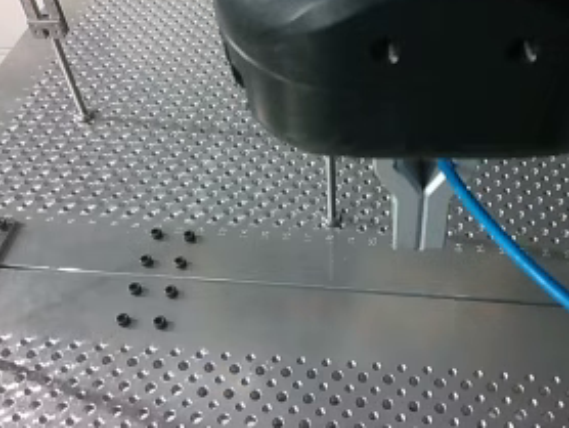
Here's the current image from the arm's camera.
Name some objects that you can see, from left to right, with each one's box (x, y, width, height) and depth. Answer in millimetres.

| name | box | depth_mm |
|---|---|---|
| metal post | [51, 39, 41, 82] | 616 |
| metal post | [325, 156, 15, 71] | 584 |

